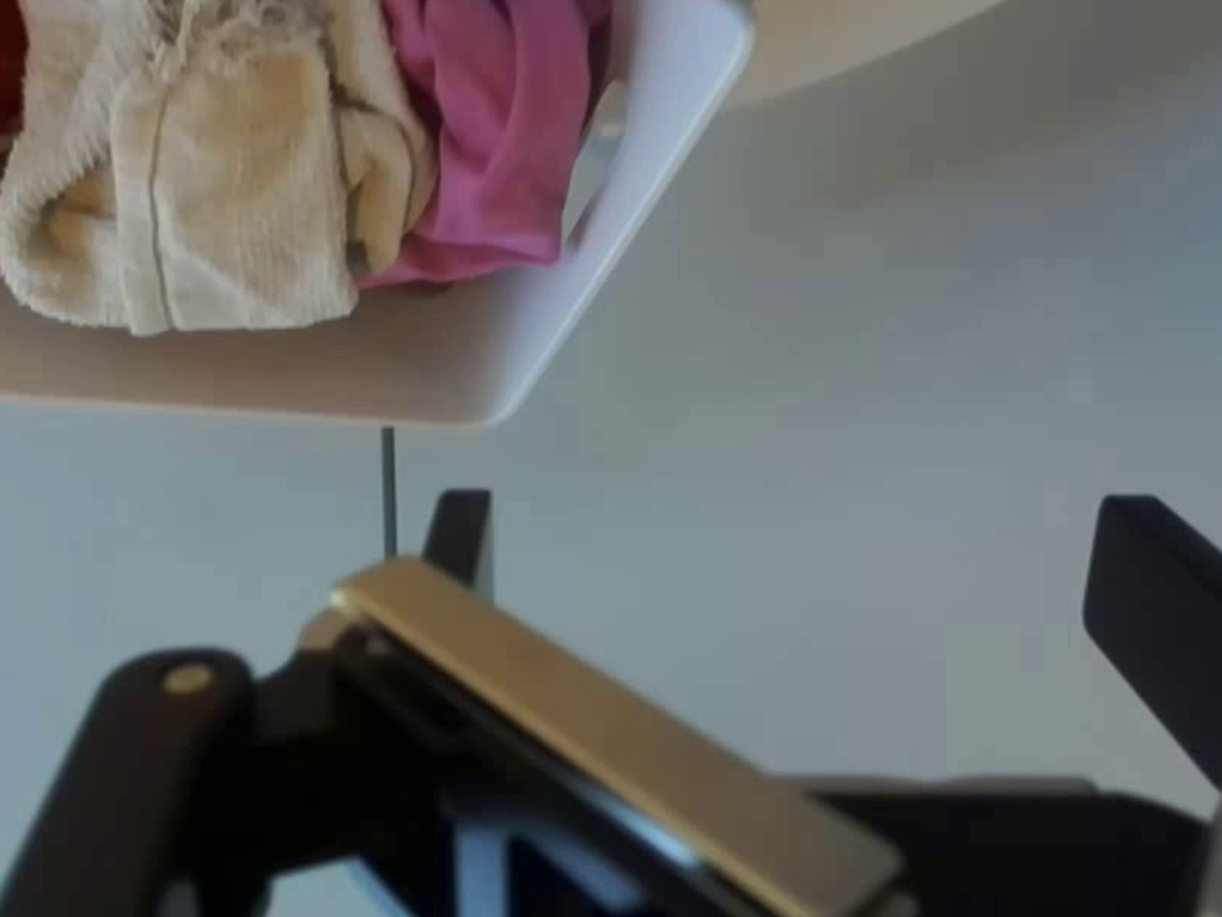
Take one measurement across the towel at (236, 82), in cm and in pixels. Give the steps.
Actual span ≈ 13.5 cm
Opposite edges: (24, 88), (395, 79)
Apparent span = √((395 − 24)² + (88 − 79)²) = 371 px
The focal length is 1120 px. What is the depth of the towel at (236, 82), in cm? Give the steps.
Depth = focal length × actual span ÷ apparent span = 1120 × 13.5 ÷ 371 = 40.8 cm
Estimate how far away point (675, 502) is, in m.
0.91
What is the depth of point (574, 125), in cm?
41.8
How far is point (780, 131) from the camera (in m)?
0.83
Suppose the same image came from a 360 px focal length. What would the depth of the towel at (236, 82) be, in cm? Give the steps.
Depth = focal length × actual span ÷ apparent span = 360 × 13.5 ÷ 371 = 13.1 cm
